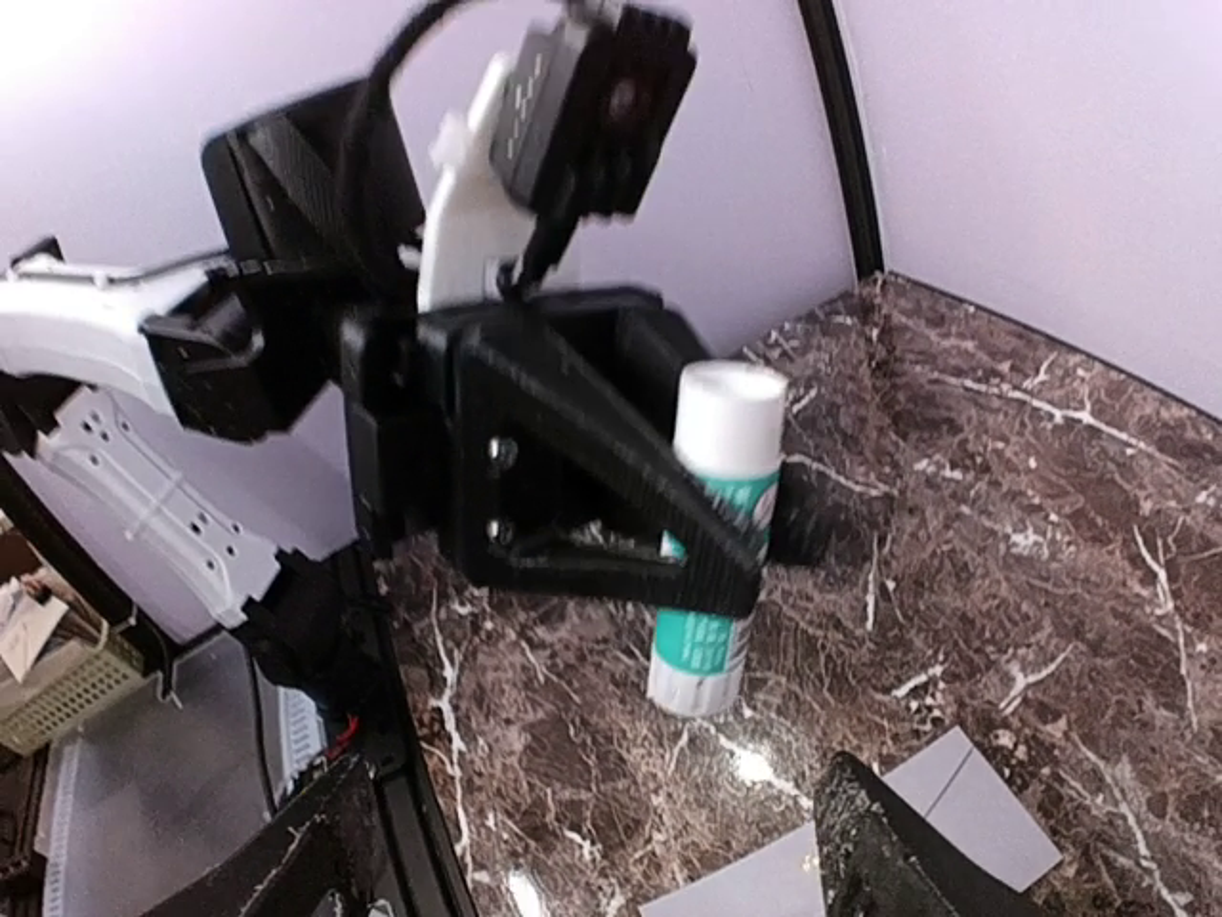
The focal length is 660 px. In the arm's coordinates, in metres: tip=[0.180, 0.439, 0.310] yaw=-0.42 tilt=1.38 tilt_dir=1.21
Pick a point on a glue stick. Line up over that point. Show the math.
Glue stick: pixel (732, 402)
Spot straight below the gripper: below the image
Gap right in the image ≈ 0.035 m
Gap up in the image ≈ 0.061 m
Image right, in the arm's axes = (cos(yaw), sin(yaw)) = (cos(-0.42), sin(-0.42)) = (0.913, -0.408)
Image up, in the arm's axes = (-sin(yaw), cos(yaw)) = (0.408, 0.913)
Move = gap right × image right + gap up × image up = 0.035 × (0.913, -0.408) + 0.061 × (0.408, 0.913) = (0.057, 0.041) m
New position = tip + move = (0.180, 0.439) + (0.057, 0.041) = (0.237, 0.480) m
Distance to move = √(0.057² + 0.041²) = 0.070 m
Lined up before moving (within 0.02 m)? 0.070 ≥ 0.02, so no
